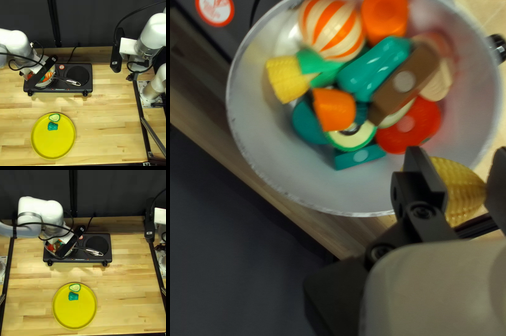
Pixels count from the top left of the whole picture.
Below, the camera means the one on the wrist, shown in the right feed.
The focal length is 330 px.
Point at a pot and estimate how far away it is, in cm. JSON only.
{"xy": [277, 159], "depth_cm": 28.7}
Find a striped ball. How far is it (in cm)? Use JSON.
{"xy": [332, 28], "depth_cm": 23.0}
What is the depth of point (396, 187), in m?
0.140
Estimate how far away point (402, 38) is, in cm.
24.3
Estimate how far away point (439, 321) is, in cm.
6.3
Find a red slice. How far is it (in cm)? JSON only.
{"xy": [412, 127], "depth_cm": 28.5}
